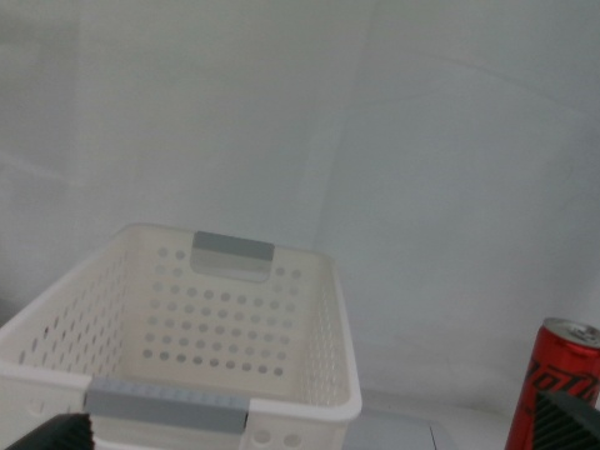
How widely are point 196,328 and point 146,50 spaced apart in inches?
9.92

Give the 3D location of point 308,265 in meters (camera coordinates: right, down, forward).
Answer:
(0.007, 0.036, 0.499)

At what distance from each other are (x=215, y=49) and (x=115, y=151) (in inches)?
5.40

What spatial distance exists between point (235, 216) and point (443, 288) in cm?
22.0

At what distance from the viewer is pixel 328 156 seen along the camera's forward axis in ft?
1.741

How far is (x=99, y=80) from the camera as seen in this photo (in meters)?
0.529

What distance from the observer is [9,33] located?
0.525 m

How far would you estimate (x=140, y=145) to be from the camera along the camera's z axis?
544mm

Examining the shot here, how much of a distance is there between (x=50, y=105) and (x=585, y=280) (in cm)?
53.6

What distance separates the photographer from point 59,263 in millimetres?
595

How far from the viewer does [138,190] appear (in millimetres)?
561

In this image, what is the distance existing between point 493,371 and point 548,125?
25.9 cm

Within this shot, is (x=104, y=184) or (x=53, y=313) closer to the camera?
(x=53, y=313)

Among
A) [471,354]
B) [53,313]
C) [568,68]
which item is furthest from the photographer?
[471,354]

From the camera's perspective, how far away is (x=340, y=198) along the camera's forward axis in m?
0.543

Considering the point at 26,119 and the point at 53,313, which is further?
the point at 26,119

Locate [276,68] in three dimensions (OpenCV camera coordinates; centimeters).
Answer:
(-2.0, -14.0, 50.8)

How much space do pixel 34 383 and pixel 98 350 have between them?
0.536 ft

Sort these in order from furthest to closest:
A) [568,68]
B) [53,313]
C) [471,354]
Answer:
[471,354] > [568,68] > [53,313]

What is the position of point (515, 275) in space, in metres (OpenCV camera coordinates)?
(0.215, 0.051, 0.550)

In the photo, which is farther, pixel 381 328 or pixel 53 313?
pixel 381 328

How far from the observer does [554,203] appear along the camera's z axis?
521 millimetres

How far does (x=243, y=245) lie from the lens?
0.502 metres
